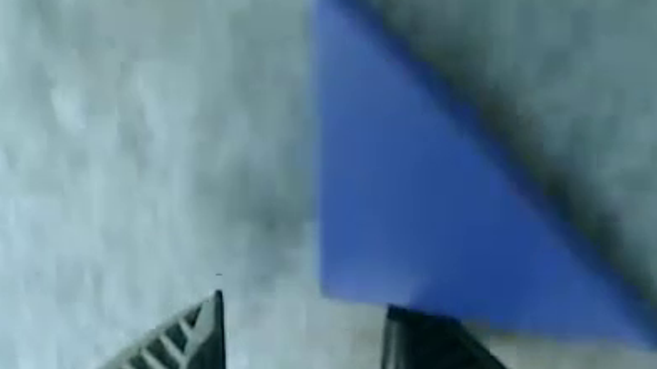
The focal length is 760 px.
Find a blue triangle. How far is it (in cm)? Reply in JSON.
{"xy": [438, 226], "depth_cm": 12.0}
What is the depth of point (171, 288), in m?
0.160
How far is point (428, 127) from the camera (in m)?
0.114
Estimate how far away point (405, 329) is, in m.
0.119
